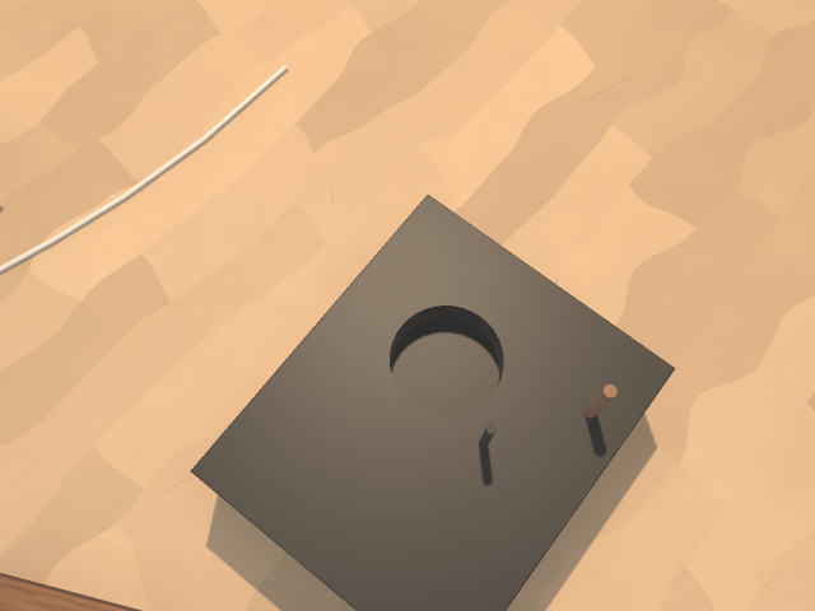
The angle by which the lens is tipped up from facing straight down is 19°.
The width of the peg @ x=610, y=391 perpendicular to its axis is 0.5 centimetres.
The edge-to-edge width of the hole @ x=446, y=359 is 5.1 centimetres.
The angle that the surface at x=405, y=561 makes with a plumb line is 90°.
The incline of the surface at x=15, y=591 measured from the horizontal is 0°.
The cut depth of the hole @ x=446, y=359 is 1.9 centimetres.
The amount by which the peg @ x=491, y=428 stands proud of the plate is 3.5 centimetres.
